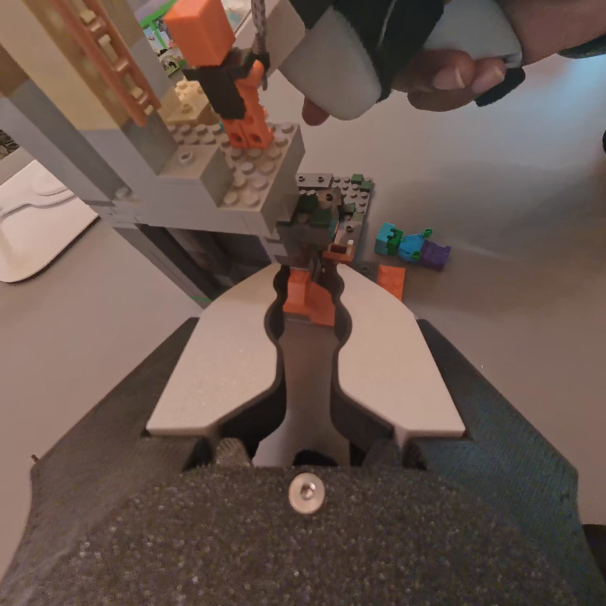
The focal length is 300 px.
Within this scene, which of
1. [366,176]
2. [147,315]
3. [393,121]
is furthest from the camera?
[393,121]

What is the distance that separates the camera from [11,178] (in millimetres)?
335

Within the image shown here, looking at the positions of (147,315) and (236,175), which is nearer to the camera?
(236,175)

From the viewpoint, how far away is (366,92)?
121mm

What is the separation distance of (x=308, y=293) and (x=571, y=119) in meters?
0.25

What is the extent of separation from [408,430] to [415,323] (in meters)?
0.04

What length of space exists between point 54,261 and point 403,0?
0.30m

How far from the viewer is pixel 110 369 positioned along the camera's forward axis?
194 mm

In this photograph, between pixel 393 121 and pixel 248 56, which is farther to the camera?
pixel 393 121

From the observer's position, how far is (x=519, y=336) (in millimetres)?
153

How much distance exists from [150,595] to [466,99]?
0.20 meters

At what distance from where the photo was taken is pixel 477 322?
160 millimetres

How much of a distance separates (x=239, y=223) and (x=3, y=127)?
7.8 cm

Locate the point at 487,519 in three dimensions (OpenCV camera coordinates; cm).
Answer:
(2.9, 3.4, 4.7)

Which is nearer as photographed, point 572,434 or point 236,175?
point 236,175

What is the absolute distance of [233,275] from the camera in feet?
0.59

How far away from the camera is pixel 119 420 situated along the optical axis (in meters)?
0.07

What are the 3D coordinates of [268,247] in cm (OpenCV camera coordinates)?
(-1.6, -2.6, 13.3)

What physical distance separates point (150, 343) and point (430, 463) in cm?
18.6

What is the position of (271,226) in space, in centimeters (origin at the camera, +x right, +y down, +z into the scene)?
(-1.2, -2.8, 10.7)

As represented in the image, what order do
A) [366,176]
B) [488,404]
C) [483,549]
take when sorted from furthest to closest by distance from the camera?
[366,176] > [488,404] > [483,549]

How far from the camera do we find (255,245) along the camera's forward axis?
15.9 centimetres

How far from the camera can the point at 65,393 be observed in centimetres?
19.2
